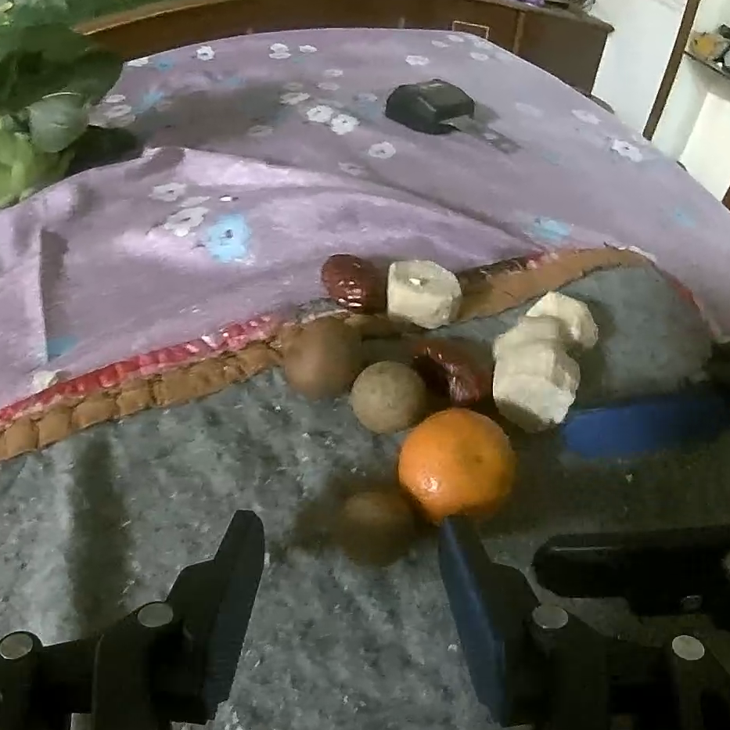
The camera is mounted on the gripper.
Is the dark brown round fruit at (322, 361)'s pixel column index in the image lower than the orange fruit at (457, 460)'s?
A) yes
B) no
A)
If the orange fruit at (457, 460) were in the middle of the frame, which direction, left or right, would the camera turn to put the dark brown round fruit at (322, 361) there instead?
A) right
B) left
B)
